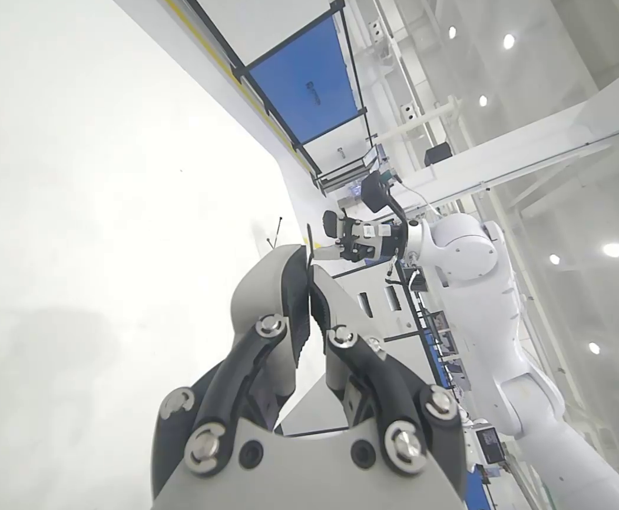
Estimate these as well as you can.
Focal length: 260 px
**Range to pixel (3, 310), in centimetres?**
15.0

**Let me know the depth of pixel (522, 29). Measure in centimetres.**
271.6

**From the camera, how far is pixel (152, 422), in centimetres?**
21.4

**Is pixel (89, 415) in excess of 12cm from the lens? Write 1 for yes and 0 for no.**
1

